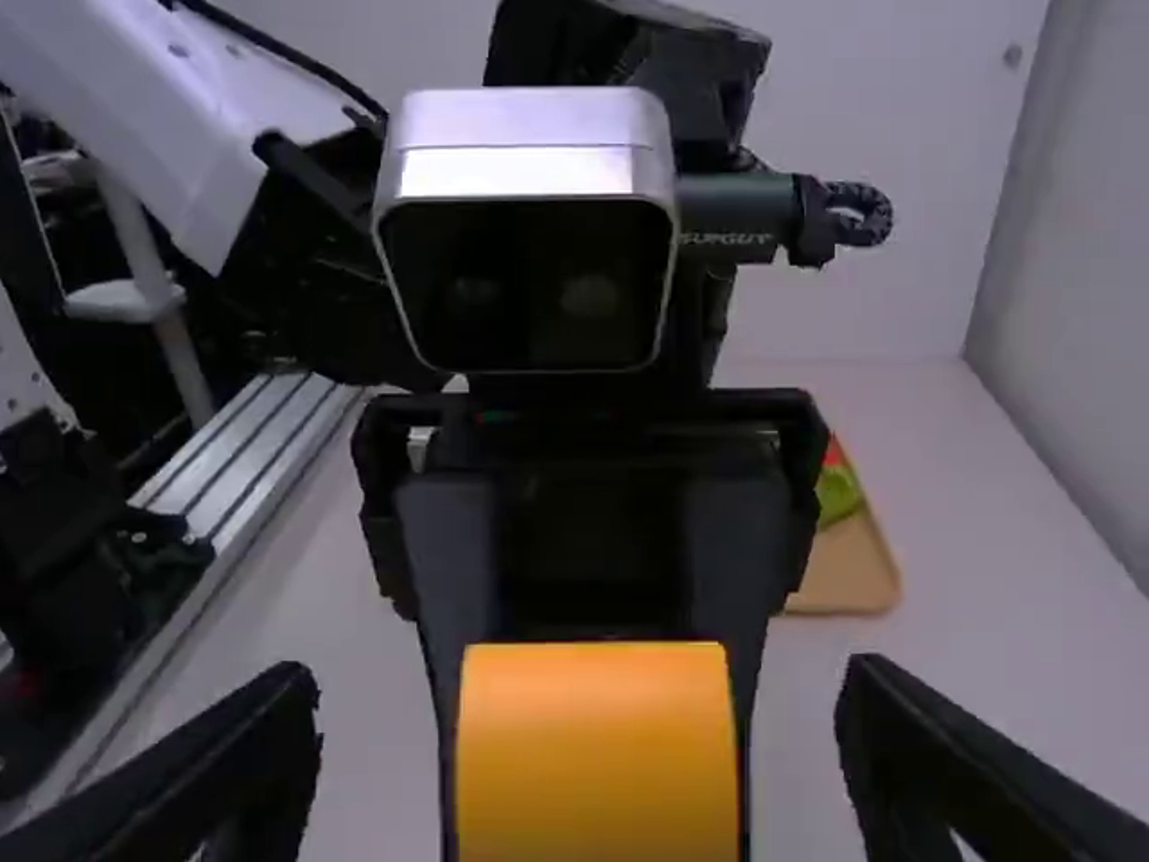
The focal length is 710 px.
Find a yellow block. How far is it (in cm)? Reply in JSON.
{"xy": [596, 755], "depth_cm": 7.7}
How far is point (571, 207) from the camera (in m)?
0.09
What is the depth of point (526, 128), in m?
0.10
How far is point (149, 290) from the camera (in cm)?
105.4
